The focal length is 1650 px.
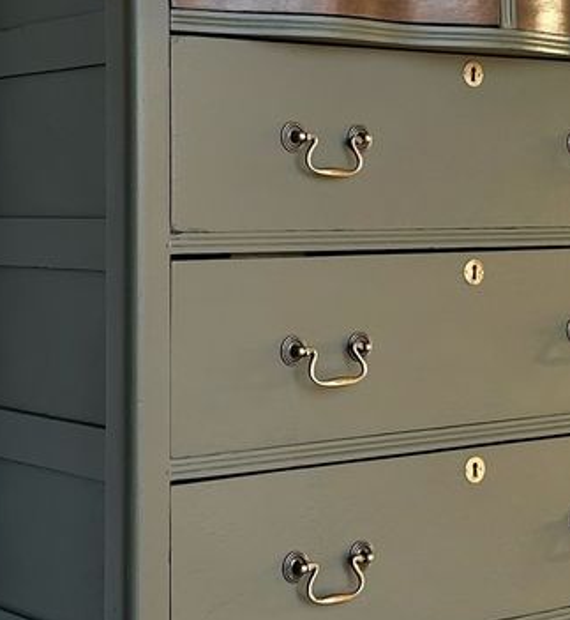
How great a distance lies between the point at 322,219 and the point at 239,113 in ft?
0.48

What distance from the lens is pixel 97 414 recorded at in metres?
1.74

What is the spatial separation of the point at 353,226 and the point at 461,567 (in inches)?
16.3

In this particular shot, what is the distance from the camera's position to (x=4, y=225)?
1.92 meters

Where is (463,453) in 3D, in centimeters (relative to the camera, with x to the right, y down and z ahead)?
(20, 16, 188)

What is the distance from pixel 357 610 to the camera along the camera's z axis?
180 cm

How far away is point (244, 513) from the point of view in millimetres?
1722

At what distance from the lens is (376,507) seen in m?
1.82

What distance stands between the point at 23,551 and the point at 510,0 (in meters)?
0.83

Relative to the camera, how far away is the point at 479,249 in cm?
189

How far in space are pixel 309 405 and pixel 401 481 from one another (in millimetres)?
152

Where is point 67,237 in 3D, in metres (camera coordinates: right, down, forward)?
(-0.23, -0.08, 1.79)

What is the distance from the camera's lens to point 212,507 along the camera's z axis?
170 cm

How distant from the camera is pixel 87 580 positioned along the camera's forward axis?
1765 mm

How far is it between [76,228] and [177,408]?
0.77 ft

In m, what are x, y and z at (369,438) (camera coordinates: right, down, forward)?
(0.09, 0.14, 1.81)

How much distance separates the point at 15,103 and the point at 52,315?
26cm

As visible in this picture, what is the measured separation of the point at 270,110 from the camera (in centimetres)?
173
